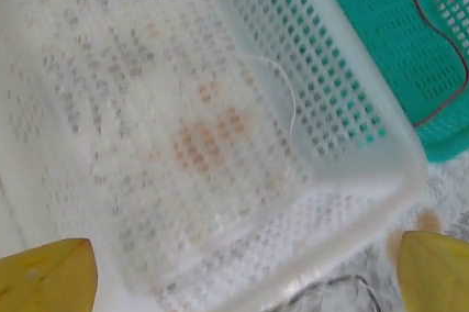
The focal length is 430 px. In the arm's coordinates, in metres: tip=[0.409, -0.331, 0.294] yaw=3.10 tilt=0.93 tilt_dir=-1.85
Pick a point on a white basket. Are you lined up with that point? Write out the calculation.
White basket: at (133, 6)
Spot straight below the gripper: (140, 290)
Error right in the image ~ -0.028 m
Error up in the image ~ 0.250 m
Image right, in the arm's axes = (cos(yaw), sin(yaw)) = (cos(3.10), sin(3.10)) = (-0.999, 0.042)
Image up, in the arm's axes = (-sin(yaw), cos(yaw)) = (-0.042, -0.999)
Move = error right * image right + error up * image up = -0.028 * (-0.999, 0.042) + 0.250 * (-0.042, -0.999) = (0.017, -0.251) m
New position = tip + move = (0.409, -0.331) + (0.017, -0.251) = (0.426, -0.582) m
Distance to move = sqrt(0.017**2 + (-0.251)**2) = 0.252 m
Lined up (within 0.02 m)? 0.252 >= 0.02, so no
